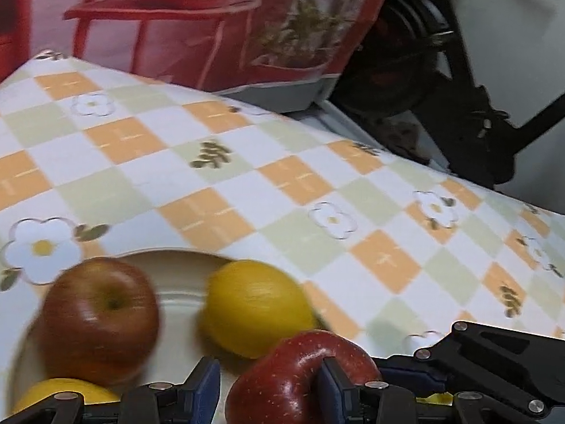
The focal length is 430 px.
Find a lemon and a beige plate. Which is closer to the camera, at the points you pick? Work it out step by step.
Lemon: pixel (254, 307), depth: about 19.9 cm
Beige plate: pixel (181, 275), depth: about 23.9 cm
Compare the depths: 19.9 < 23.9
Closer to the camera: lemon
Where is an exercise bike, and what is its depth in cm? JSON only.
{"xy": [394, 73], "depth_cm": 119.2}
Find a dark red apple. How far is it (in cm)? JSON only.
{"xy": [273, 415], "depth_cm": 13.3}
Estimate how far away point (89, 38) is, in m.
0.554
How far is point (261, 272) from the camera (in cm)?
20.8
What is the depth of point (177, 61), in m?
0.729
